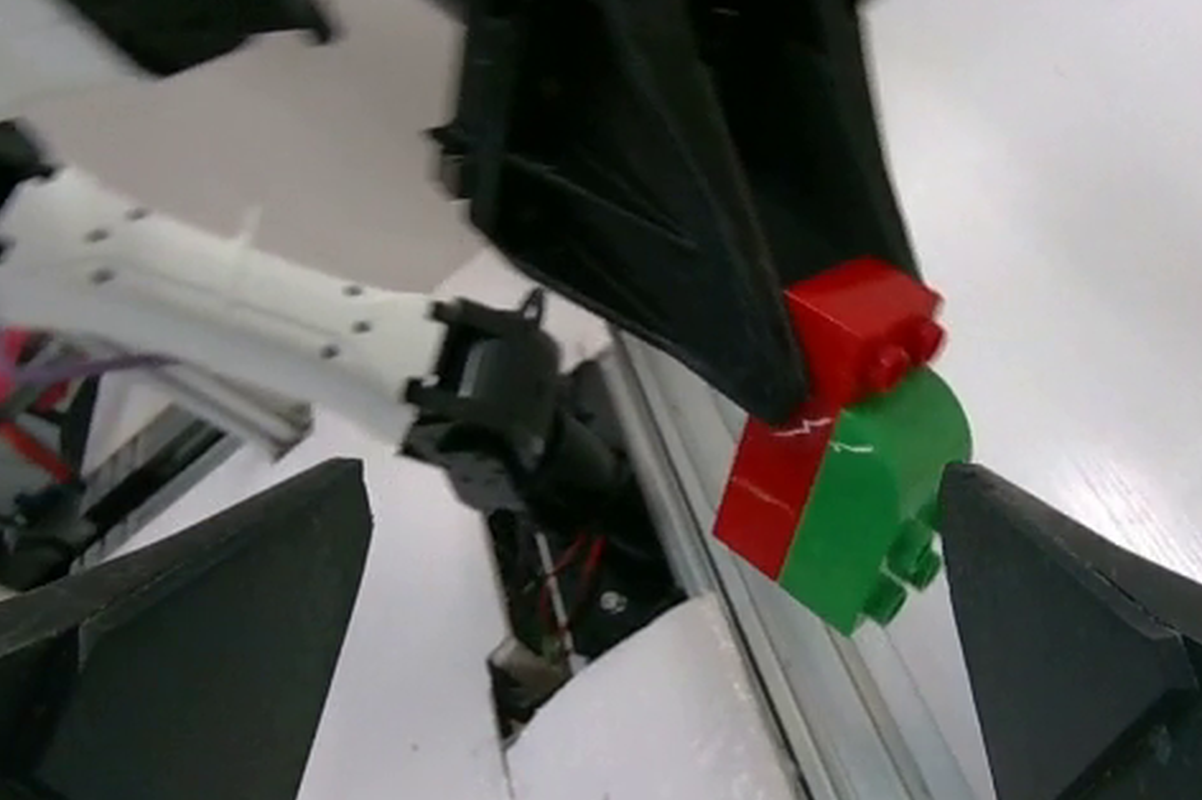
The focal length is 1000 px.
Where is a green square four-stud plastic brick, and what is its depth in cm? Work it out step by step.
Position in the image: (862, 546)
Edge pixels: (838, 631), (932, 372)
Size in the image = sqrt((932 - 838)**2 + (631 - 372)**2) = 276 px
Physical size ~ 5.5 cm
Depth = focal length * physical size / size in the image = 1000 * 5.5 / 276 = 19.9 cm
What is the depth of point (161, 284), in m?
0.444
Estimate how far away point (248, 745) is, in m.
0.109
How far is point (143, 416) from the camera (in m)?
1.016
